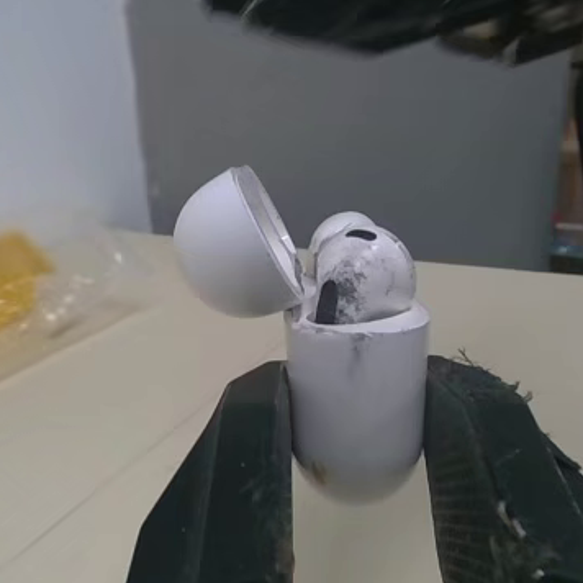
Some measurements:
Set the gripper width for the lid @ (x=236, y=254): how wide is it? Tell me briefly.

From the image, the width of the lid @ (x=236, y=254) is estimated at 1.5 centimetres.

